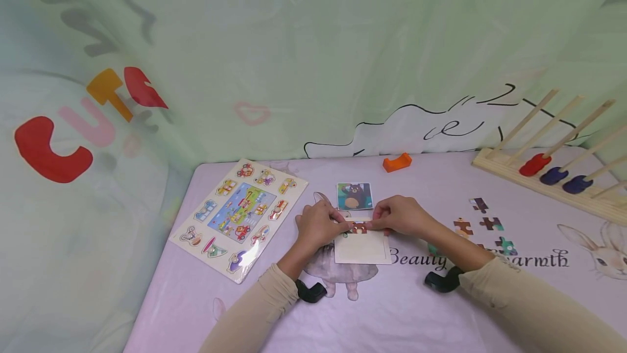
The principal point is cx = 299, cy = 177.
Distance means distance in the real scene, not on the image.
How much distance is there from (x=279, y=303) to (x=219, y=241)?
22.2 centimetres

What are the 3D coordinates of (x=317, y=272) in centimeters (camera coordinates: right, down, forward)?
(3.7, 21.2, 47.1)

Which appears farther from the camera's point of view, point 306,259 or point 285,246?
point 285,246

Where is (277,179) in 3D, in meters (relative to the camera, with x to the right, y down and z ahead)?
(-0.056, 0.006, 0.615)

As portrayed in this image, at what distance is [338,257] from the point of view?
47.7cm

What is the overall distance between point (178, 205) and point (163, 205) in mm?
49

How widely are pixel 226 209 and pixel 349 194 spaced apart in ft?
1.012

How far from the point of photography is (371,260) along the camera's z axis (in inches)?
18.33

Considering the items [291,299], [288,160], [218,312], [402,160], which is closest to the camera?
[291,299]

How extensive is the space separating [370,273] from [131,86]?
615 millimetres

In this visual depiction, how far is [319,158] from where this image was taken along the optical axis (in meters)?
0.660

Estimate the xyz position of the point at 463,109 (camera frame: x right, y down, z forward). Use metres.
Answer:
(0.321, -0.146, 0.457)

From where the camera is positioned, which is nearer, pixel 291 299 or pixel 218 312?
pixel 291 299

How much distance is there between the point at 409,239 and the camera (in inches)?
19.01

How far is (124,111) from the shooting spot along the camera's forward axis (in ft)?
1.484

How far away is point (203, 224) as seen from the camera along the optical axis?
1.863ft

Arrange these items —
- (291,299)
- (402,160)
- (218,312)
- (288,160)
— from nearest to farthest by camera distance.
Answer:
1. (291,299)
2. (218,312)
3. (402,160)
4. (288,160)

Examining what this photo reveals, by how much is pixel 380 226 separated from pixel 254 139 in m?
0.380

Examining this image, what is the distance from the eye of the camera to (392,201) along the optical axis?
45.9cm

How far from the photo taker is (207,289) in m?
0.480

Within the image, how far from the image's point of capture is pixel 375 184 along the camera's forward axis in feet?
1.867

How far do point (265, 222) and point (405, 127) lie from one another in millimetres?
408
